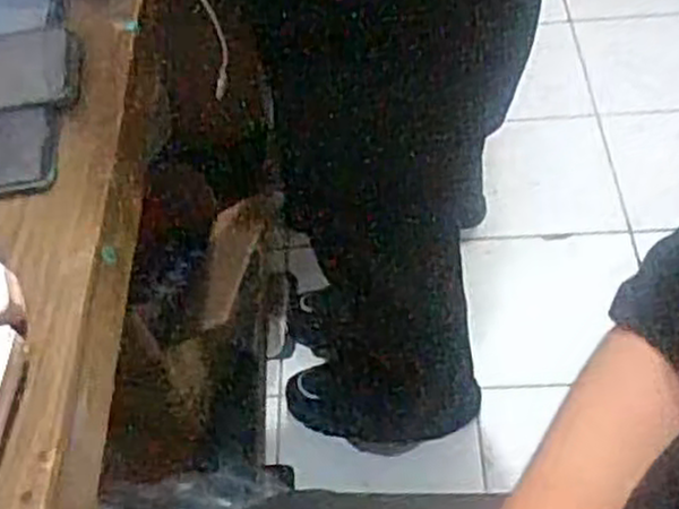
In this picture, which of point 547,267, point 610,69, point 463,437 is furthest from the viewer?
point 610,69

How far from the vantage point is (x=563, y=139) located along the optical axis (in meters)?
1.60

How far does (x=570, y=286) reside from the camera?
150.3 cm

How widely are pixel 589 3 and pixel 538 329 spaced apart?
27.82 inches

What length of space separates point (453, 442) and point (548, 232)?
17.37 inches

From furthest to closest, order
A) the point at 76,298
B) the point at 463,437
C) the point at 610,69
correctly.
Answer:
the point at 610,69
the point at 463,437
the point at 76,298

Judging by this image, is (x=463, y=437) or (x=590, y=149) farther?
(x=590, y=149)

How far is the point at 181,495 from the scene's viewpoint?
912 mm

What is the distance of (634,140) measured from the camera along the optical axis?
1.61 metres

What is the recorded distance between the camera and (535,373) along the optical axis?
4.961 feet

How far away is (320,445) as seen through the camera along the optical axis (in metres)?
1.29

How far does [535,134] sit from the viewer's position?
5.204 feet

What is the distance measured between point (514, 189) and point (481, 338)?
0.27 m

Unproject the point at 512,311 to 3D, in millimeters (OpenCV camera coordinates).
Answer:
(295, 98, 1498)

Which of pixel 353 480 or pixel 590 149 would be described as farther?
pixel 590 149

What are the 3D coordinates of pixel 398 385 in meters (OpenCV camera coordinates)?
(0.087, 0.190, 1.267)

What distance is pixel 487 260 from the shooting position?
4.835ft

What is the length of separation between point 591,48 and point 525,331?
1.933 ft

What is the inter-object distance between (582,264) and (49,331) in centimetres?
116.8

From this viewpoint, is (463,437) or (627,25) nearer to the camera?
(463,437)

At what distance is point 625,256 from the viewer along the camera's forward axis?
1.51 meters

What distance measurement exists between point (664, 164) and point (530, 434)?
0.63m

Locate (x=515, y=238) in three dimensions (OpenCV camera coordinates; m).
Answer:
(0.297, -0.027, 1.479)
